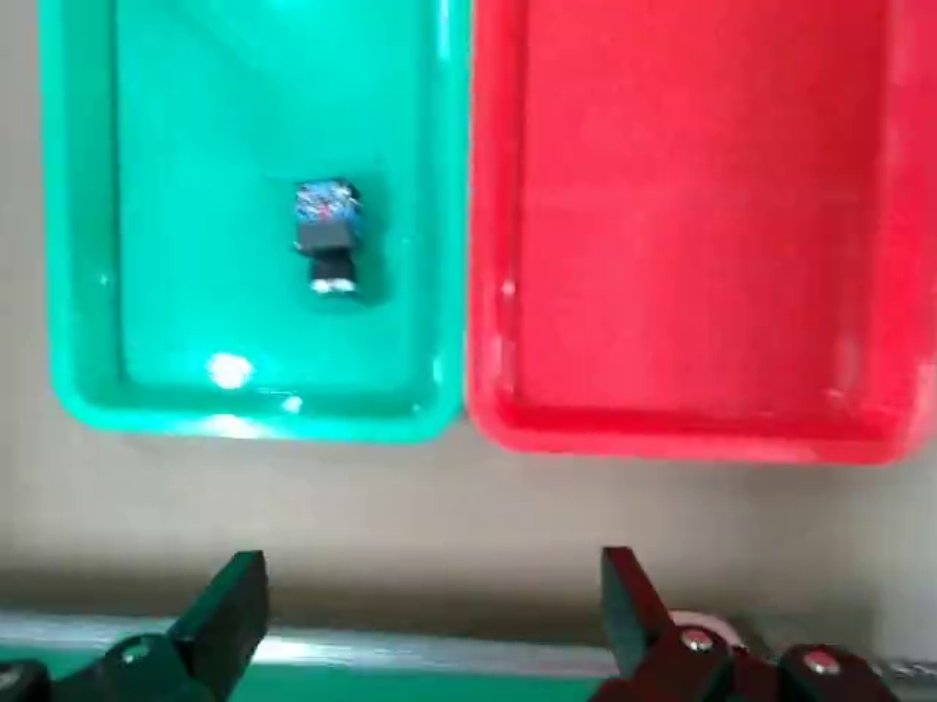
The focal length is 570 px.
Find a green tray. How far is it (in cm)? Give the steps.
Pixel: (176, 337)
Edge pixels: (46, 221), (466, 221)
Size in the image = 466 - 46 = 420 px
Real size ~ 26.7 cm
Distance from the camera = focal length * real size / size in the image = 570 * 26.7 / 420 = 36.2 cm
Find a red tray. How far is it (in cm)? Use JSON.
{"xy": [688, 220], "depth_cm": 34.3}
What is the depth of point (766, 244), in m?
0.34
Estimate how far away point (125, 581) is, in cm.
39.3
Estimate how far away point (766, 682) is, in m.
0.09
